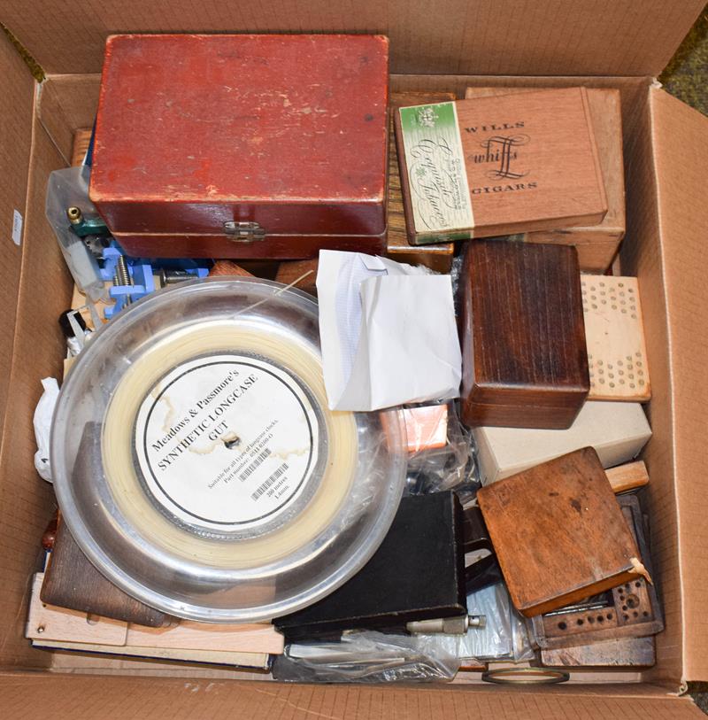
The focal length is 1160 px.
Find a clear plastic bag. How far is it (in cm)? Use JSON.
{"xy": [368, 659], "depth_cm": 84.7}
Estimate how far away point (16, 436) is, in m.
0.816
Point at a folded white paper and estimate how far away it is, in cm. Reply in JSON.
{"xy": [386, 333], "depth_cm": 77.3}
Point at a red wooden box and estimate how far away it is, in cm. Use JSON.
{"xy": [242, 143], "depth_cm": 76.4}
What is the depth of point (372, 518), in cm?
78.3
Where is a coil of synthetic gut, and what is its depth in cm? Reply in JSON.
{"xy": [219, 456], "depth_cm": 78.0}
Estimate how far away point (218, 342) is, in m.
0.805
